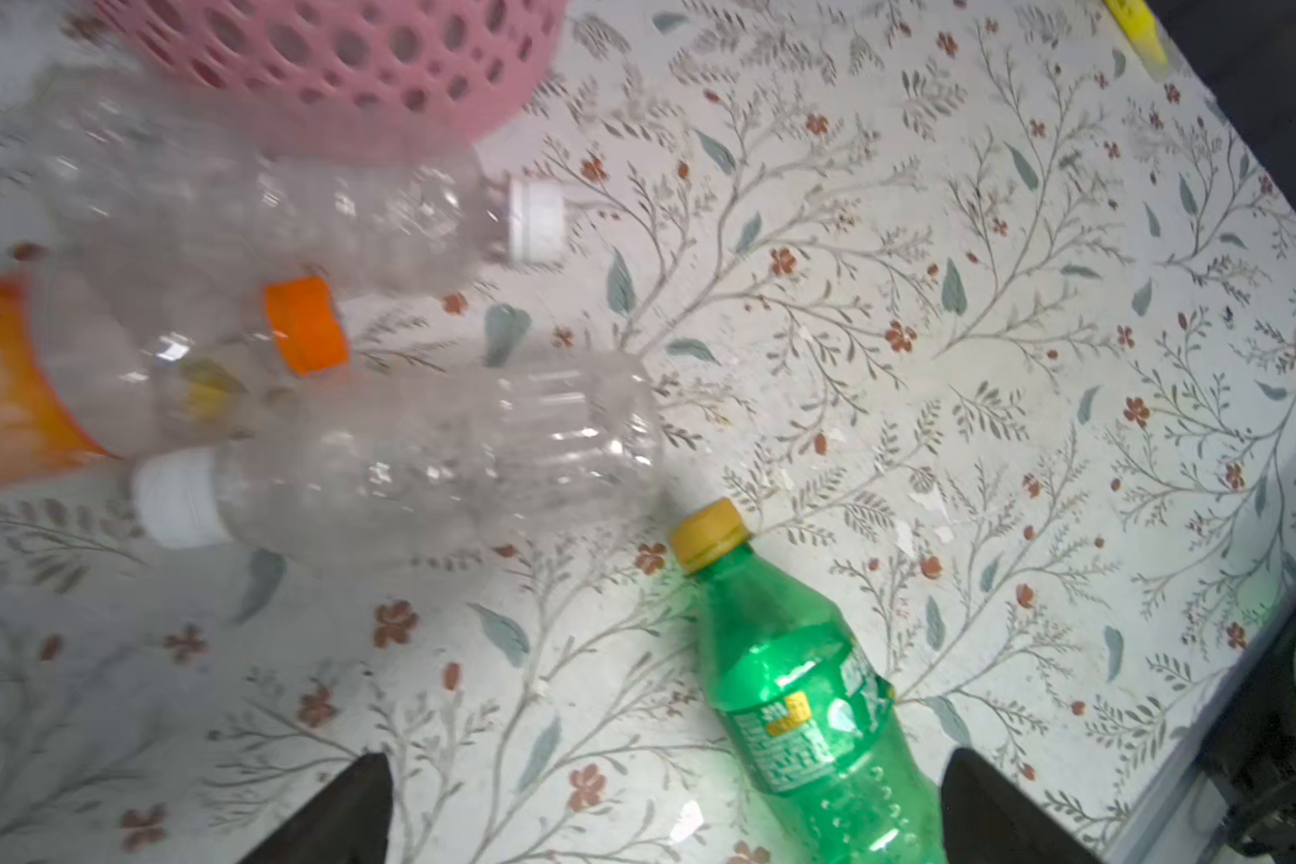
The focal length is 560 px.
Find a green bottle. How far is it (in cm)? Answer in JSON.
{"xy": [814, 724], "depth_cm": 18.6}
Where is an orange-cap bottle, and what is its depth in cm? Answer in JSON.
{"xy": [155, 357], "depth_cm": 17.3}
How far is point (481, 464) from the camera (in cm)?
17.5
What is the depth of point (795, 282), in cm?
29.4
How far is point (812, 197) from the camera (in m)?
0.308
